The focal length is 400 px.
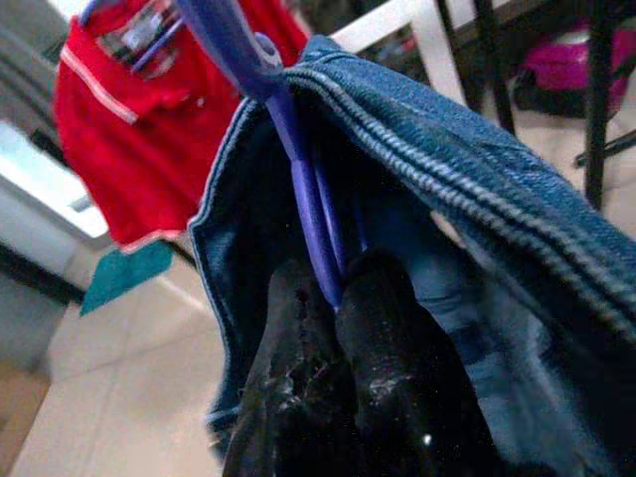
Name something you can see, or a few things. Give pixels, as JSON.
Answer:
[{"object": "purple hanger", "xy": [298, 169]}]

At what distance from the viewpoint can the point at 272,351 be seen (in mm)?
65

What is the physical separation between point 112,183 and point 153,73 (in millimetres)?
158

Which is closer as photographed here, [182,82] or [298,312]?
[298,312]

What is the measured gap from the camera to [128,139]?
524mm

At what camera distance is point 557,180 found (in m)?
0.08

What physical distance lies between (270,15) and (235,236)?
0.56m

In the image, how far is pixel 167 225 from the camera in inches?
23.69

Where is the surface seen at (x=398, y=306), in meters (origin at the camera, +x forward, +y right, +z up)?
(0.068, 0.014, -0.012)

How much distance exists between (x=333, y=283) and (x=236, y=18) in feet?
0.15

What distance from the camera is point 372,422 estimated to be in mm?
55

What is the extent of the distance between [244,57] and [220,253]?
6.3 centimetres

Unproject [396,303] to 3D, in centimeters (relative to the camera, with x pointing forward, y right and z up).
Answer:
(6.8, 1.3, -1.2)

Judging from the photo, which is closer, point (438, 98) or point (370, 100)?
point (370, 100)

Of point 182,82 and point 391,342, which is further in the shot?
point 182,82

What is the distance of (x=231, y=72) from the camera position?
0.07 meters

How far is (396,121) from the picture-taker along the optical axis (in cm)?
7.1

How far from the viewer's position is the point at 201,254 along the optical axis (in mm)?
113
